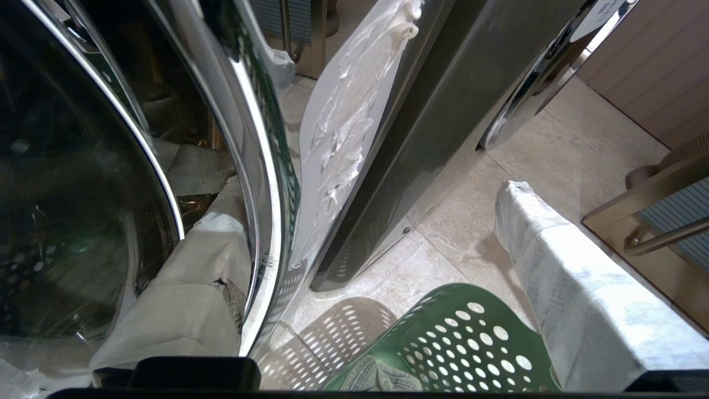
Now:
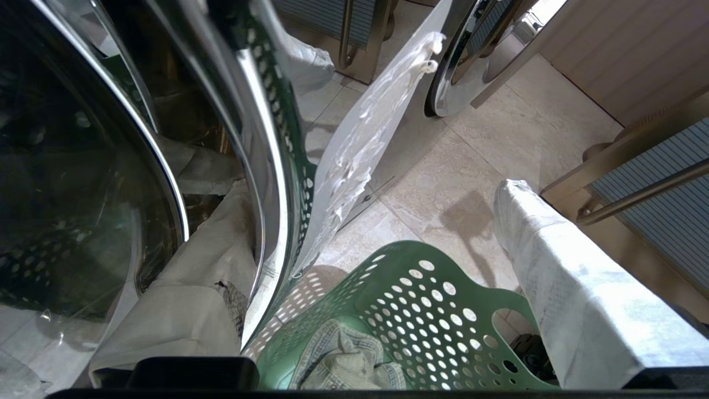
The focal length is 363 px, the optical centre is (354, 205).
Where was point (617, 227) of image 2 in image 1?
[671, 259]
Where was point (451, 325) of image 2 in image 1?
[501, 370]
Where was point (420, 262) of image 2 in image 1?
[468, 304]
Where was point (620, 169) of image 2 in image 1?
[672, 197]
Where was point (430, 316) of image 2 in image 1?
[476, 359]
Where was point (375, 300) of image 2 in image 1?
[416, 338]
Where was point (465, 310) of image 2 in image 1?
[518, 357]
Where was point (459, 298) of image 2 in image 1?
[510, 343]
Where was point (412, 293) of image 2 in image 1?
[457, 334]
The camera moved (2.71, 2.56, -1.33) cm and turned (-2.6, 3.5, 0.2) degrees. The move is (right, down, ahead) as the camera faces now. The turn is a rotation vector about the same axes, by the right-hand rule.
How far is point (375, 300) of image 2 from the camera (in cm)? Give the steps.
Match in image 1: (416, 338)
Lens distortion: small
With the camera's turn undone = (416, 338) rotated by (2.6, -3.5, -0.2) degrees = (393, 318)
Shift in x = 393 - 375 = 18 px
Pixels from centre = 393 - 354 = 39 px
Depth = (focal length * move right - pixels from centre * move ahead) / shift = (363 * 2.71 - 39 * (-1.33)) / 18 = (983.73 - (-51.87)) / 18 = 1035.6 / 18 = 57.5 cm
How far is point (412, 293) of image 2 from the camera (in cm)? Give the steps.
Match in image 1: (457, 334)
Lens distortion: small
With the camera's turn undone = (457, 334) rotated by (2.6, -3.5, -0.2) degrees = (432, 314)
Shift in y = 314 - 293 = 21 px
Pixels from centre = 314 - 205 = 109 px
Depth = (focal length * move down - pixels from centre * move ahead) / shift = (363 * 2.56 - 109 * (-1.33)) / 21 = (929.28 - (-144.97)) / 21 = 1074.25 / 21 = 51.2 cm
